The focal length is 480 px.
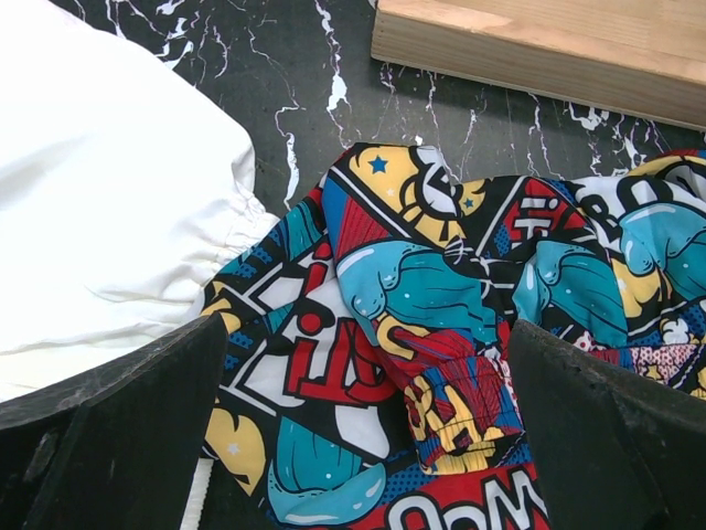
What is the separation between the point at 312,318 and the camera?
0.264 m

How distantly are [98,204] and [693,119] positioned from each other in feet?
1.351

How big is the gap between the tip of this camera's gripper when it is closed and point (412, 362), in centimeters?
10.2

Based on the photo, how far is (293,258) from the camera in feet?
0.914

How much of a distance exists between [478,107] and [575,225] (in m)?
0.115

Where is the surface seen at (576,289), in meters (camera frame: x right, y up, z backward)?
(0.138, -0.015, -0.288)

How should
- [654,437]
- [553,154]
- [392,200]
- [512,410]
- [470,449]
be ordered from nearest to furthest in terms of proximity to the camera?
[654,437] < [512,410] < [470,449] < [392,200] < [553,154]

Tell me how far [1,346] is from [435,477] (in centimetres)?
24.7

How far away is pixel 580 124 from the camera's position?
35.0cm

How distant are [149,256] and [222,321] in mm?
153

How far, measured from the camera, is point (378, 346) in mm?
256

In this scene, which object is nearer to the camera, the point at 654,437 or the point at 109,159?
the point at 654,437

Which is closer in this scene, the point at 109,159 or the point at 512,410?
the point at 512,410

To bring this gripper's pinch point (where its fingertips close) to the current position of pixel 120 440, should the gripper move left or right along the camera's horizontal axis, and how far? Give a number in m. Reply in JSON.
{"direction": "left", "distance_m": 0.046}

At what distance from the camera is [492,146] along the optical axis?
34.3 cm

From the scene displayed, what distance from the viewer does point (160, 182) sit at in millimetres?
286

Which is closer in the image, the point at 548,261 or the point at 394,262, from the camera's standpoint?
the point at 394,262

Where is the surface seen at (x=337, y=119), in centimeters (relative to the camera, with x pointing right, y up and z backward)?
(-1.1, 10.3, -34.1)

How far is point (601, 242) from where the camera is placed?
290mm

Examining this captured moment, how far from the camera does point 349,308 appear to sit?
0.886 ft

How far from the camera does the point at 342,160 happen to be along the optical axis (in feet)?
0.952

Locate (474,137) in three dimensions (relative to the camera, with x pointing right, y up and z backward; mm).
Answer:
(89, 92, -344)

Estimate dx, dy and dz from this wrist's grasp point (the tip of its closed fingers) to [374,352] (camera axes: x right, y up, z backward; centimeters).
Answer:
(0.9, -3.2, -12.7)

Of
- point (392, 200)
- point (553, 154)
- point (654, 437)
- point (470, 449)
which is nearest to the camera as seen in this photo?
point (654, 437)

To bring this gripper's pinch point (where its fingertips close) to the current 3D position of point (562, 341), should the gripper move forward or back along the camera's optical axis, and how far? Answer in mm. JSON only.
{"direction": "back", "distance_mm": 36}

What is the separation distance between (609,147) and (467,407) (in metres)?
0.243

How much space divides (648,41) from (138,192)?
15.16 inches
